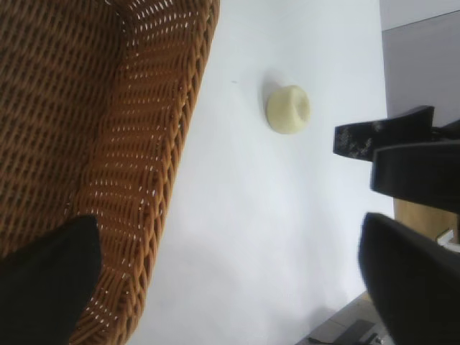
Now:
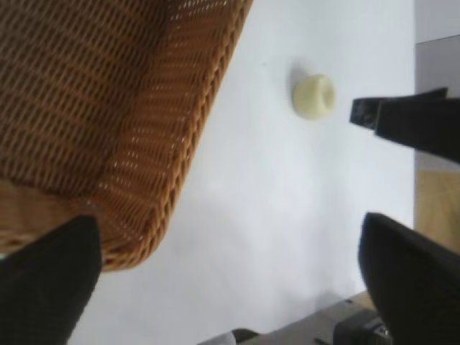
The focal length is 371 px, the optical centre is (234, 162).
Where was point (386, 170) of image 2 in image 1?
[366, 173]
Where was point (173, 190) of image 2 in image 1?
[147, 256]
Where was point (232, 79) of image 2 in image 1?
[201, 102]
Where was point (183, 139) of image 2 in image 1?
[154, 193]
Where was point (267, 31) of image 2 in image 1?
[233, 45]
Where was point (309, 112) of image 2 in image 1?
[284, 127]
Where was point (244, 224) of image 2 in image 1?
[228, 256]
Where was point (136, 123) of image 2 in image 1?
[98, 173]
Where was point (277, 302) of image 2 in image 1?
[271, 330]
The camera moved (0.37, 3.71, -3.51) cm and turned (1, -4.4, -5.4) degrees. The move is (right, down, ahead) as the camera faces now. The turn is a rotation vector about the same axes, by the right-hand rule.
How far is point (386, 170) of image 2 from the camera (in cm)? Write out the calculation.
Match in image 1: (366, 173)
Lens distortion: small
With the camera's turn undone = (366, 173) rotated by (-1, 4.4, 5.4) degrees = (397, 194)
Shift in y = 194 - 170 = 24 px
Pixels from centre = 194 - 162 = 32 px
Depth = (focal length * move down - pixels from centre * move ahead) / shift = (371 * 3.71 - 32 * (-3.51)) / 24 = (1376.41 - (-112.32)) / 24 = 1488.73 / 24 = 62.0 cm
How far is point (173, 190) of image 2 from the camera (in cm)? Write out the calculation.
Match in image 1: (147, 256)
Lens distortion: small
With the camera's turn undone = (147, 256) rotated by (-1, 4.4, 5.4) degrees = (168, 254)
Shift in y = 254 - 190 = 64 px
Pixels from centre = 254 - 162 = 92 px
Depth = (focal length * move down - pixels from centre * move ahead) / shift = (371 * 3.71 - 92 * (-3.51)) / 64 = (1376.41 - (-322.92)) / 64 = 1699.33 / 64 = 26.6 cm
